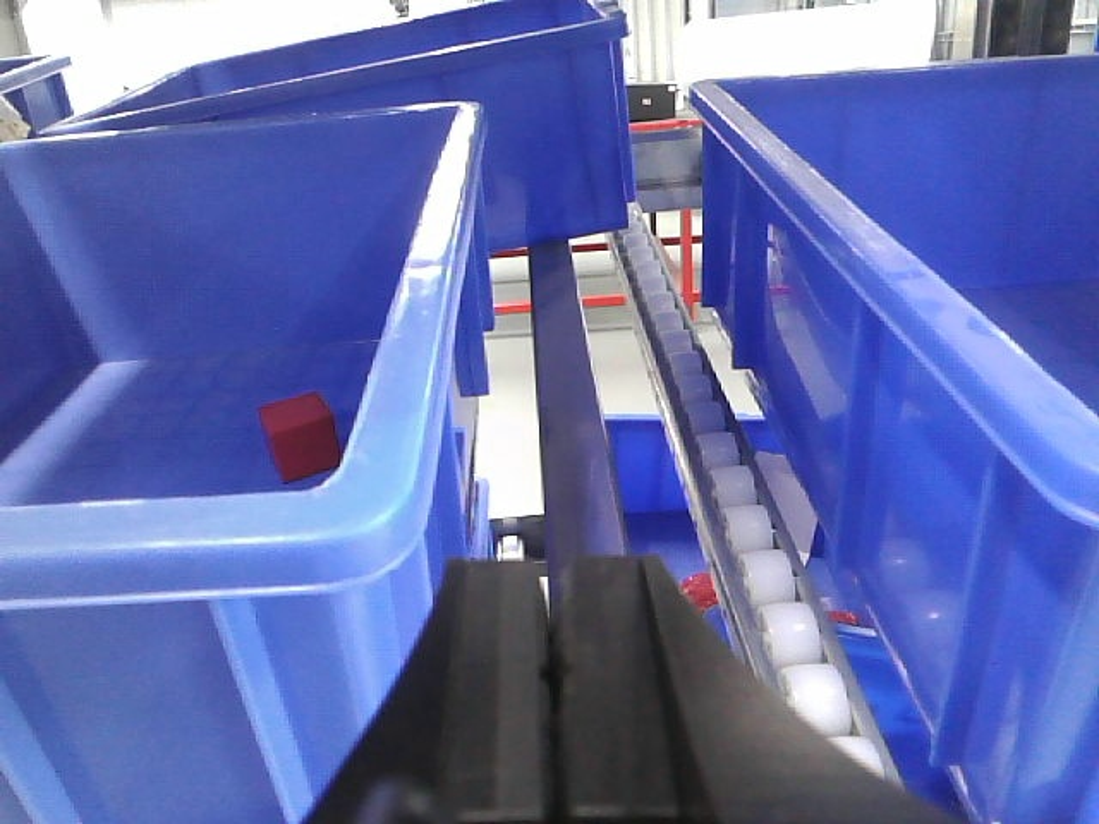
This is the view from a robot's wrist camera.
<question>how far away is the small red cube at x=299, y=435 from the dark rail at x=574, y=414
Measure in mm. No need to be exact. Number only.</question>
<answer>158</answer>
<question>Give an estimate of the distance between the blue bin at x=395, y=500 and the white roller track at x=722, y=500. Measure in mm. No need to be exact. Number only.</question>
<answer>313</answer>
<question>Edge to edge, how wide is the small red cube at x=299, y=435? Measure in mm. No need to be exact. Number only.</question>
<answer>38</answer>
<question>What distance is the white roller track at x=722, y=500 from the camera at? Measure in mm. No need to be exact. Number only.</question>
<answer>462</answer>
<question>closer to camera: the blue bin at x=395, y=500 or the dark rail at x=574, y=414?</question>
<answer>blue bin</answer>
